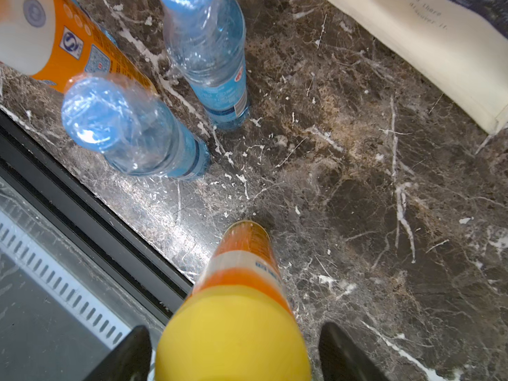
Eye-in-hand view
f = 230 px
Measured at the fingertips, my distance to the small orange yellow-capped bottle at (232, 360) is 3 cm.
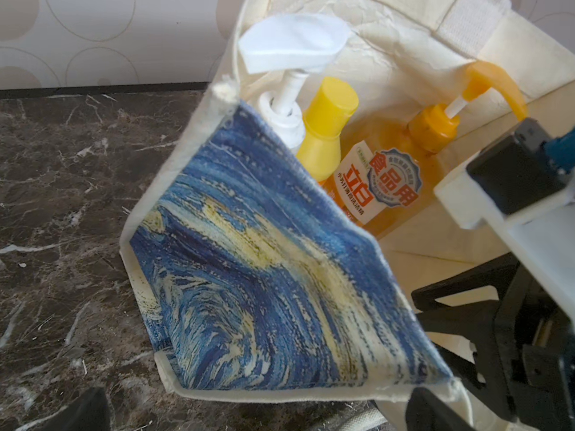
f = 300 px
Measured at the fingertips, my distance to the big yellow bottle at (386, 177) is 22 cm.
